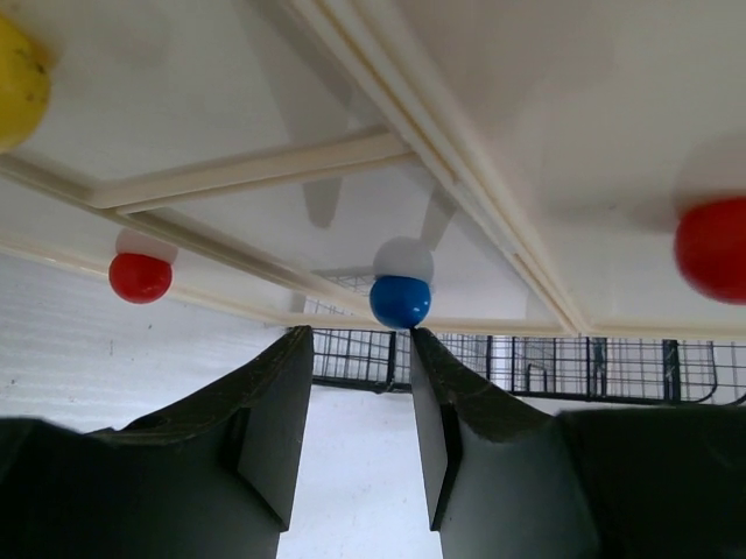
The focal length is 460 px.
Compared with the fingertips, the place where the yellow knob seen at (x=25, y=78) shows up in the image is higher.
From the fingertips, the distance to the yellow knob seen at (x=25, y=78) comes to 111 millimetres.
